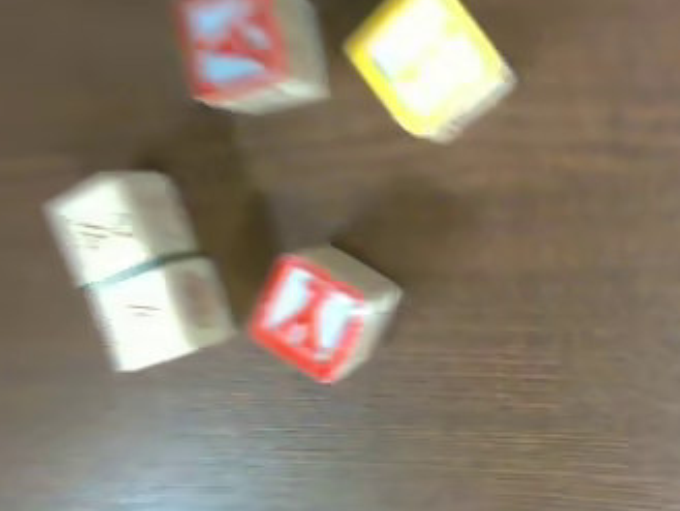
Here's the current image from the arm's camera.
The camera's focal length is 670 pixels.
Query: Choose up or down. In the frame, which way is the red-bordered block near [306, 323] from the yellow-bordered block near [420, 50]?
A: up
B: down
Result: B: down
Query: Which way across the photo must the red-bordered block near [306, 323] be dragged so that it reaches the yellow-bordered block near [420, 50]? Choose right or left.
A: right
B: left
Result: A: right
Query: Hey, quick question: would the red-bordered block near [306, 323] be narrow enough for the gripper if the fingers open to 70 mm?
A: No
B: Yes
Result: B: Yes
